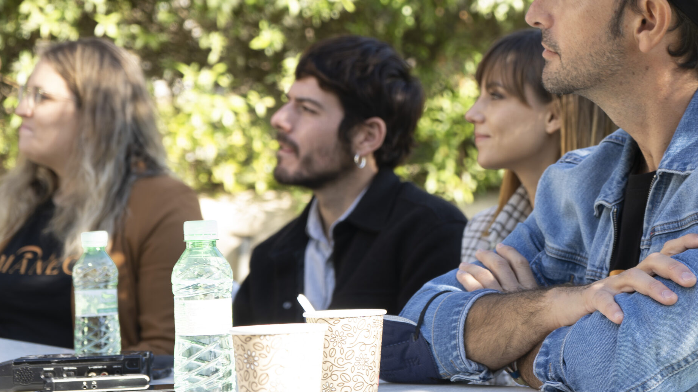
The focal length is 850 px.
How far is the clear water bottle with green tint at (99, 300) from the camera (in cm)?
240.0
